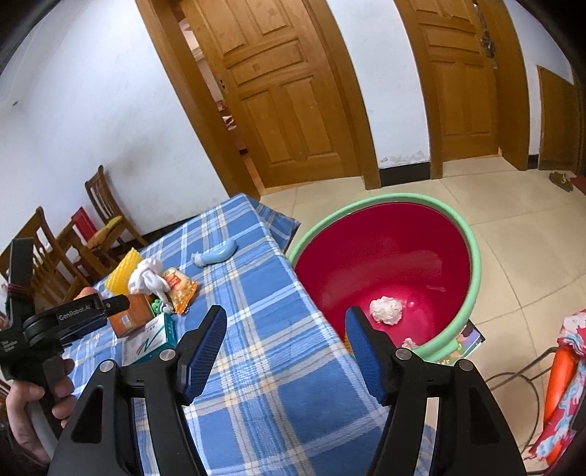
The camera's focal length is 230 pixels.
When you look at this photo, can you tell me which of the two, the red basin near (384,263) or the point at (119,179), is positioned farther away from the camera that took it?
The point at (119,179) sits farther back.
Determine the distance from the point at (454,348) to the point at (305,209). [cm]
Roughly 129.3 cm.
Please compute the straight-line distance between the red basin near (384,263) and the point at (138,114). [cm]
I'd say 165.1 cm.
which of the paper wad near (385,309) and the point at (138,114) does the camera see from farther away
the point at (138,114)
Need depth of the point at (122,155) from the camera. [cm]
The camera is 127.7 cm from the point at (122,155).
